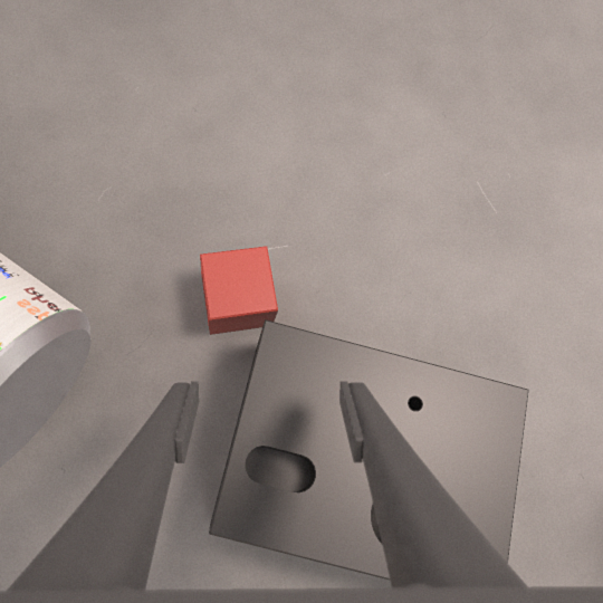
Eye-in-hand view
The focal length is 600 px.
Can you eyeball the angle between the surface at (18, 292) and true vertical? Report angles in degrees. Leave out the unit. 39
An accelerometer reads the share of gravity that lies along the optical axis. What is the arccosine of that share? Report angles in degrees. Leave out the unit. 18
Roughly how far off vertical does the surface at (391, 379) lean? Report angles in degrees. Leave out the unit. 90
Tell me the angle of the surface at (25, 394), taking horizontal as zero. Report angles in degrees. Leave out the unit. 90
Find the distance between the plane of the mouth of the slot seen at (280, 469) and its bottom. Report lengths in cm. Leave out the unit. 1
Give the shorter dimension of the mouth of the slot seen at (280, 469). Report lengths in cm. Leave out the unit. 1
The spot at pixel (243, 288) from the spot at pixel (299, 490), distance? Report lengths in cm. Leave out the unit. 7
